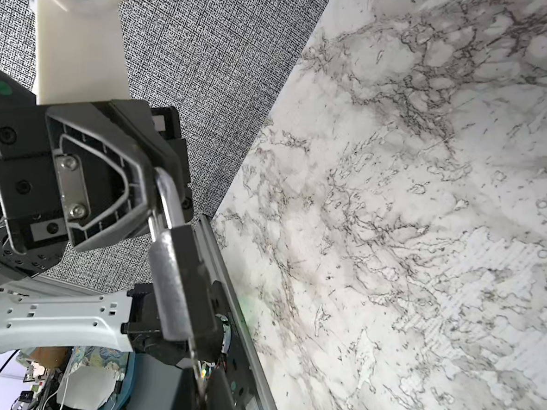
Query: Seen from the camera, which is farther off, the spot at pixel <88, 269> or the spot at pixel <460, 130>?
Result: spot at pixel <88, 269>
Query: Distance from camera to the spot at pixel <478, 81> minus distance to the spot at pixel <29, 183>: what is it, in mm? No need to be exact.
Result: 177
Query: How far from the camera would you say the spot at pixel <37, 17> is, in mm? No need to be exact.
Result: 122
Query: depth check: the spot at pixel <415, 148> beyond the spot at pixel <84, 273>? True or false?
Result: false
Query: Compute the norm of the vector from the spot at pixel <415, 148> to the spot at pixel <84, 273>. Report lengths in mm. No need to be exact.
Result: 701
